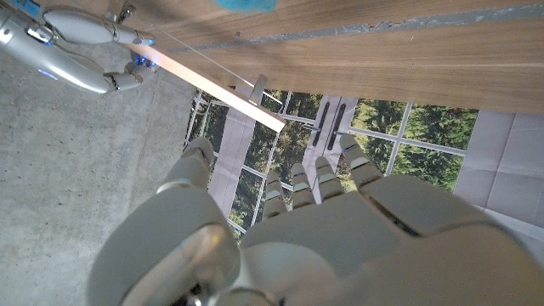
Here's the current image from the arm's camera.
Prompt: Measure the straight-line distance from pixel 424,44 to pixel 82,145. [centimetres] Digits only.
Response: 99.8

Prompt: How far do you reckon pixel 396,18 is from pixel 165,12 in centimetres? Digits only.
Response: 41.6

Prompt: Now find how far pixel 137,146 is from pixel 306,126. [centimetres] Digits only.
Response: 72.7

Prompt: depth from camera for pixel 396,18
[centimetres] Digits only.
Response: 22.4

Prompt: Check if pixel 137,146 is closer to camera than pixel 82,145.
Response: No.

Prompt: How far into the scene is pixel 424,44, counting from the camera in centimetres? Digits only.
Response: 25.0

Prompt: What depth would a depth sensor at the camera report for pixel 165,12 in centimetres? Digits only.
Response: 38.2

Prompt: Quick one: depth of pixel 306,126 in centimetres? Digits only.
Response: 56.4

